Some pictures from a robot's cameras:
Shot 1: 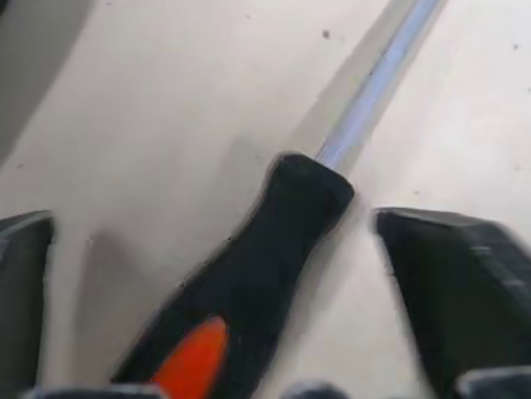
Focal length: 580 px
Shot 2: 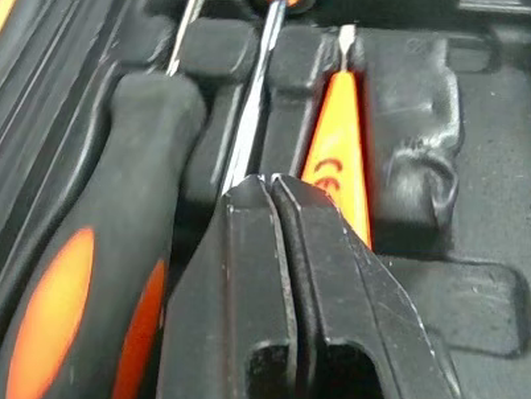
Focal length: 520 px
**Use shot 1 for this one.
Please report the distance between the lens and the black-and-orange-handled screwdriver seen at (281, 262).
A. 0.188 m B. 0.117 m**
B.

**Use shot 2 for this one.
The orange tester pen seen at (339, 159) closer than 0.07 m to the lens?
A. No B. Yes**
A.

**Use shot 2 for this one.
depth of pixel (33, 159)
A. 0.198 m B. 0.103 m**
B.

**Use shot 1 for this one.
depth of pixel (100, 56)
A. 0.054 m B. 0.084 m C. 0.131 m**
C.

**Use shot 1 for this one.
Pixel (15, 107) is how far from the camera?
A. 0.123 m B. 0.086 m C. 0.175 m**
A.

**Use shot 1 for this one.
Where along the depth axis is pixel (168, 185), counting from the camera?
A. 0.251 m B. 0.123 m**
B.

